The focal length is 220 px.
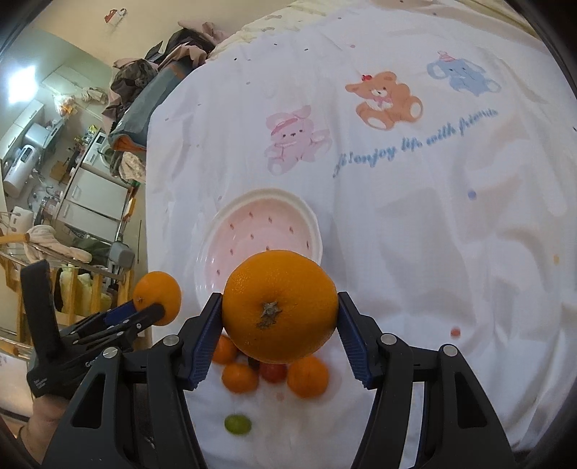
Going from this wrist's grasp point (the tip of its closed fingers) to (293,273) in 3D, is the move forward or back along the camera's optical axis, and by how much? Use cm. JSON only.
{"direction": "back", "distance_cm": 2.5}

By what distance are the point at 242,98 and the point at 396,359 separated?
53.2 cm

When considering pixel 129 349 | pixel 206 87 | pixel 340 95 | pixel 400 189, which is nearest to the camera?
pixel 129 349

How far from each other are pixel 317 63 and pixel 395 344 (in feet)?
1.663

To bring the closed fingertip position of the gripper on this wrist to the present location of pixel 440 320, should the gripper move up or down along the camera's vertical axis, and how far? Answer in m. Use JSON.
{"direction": "down", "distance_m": 0.036}

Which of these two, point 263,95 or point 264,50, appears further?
point 264,50

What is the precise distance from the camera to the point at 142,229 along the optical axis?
67.55 inches

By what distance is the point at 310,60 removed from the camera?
37.0 centimetres

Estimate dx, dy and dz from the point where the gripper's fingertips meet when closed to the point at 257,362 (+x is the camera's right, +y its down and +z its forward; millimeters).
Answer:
(-28, 108, 106)

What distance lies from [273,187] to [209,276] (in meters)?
0.159

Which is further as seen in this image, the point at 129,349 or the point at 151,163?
the point at 151,163

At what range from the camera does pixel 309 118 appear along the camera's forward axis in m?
0.325

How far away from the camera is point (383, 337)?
7.6cm

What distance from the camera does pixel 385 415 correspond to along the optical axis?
42 mm

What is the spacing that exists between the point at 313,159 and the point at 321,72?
8.85 inches

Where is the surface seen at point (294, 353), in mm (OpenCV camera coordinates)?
(7, 55, 98)

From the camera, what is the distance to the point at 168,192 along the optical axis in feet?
1.384

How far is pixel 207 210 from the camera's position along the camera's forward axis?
1.224 feet

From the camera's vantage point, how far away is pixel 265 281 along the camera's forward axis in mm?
102

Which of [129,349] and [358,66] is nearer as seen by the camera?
[129,349]

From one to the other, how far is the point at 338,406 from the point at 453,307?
0.464ft

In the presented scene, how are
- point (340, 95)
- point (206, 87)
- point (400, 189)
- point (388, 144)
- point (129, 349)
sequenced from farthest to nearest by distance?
point (206, 87) > point (340, 95) > point (388, 144) > point (400, 189) > point (129, 349)

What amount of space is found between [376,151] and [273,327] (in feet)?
0.806

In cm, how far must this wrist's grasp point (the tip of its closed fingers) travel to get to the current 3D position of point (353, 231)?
13.3

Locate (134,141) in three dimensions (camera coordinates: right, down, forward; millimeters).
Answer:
(-366, -249, 430)

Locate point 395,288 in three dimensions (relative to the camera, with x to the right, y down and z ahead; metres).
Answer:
(0.112, 0.046, 0.192)

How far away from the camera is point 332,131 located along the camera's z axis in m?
0.291
